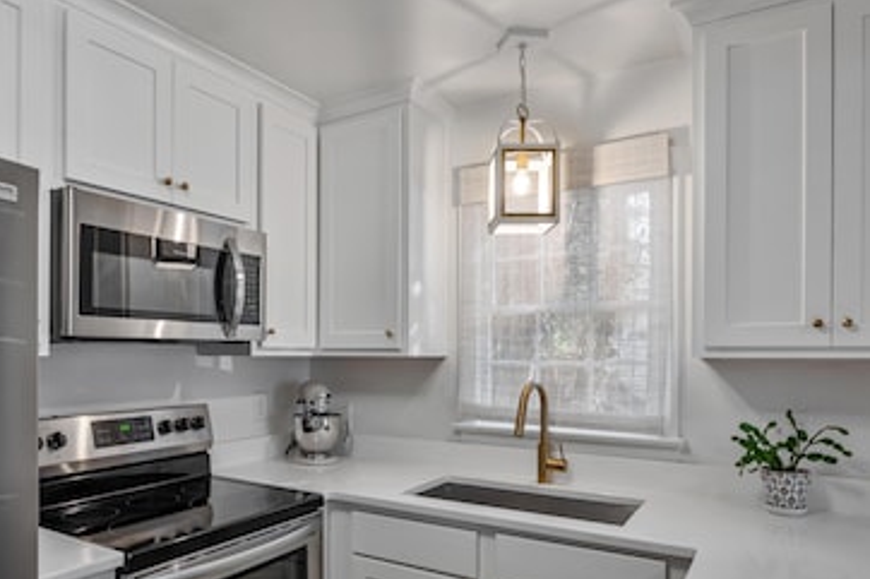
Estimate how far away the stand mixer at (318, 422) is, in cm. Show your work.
Opposite edges: (317, 382), (317, 462)
Actual span ≈ 34.1 cm
Apparent span = 462 − 382 = 80 px
Focal length ≈ 650 px
Depth = focal length × actual span / apparent span = 650 × 34.1 / 80 = 277.1 cm
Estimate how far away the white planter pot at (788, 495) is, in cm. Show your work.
Opposite edges: (761, 485), (811, 485)
Actual span ≈ 15.1 cm
Apparent span = 811 − 761 = 50 px
Depth = focal length × actual span / apparent span = 650 × 15.1 / 50 = 196.3 cm
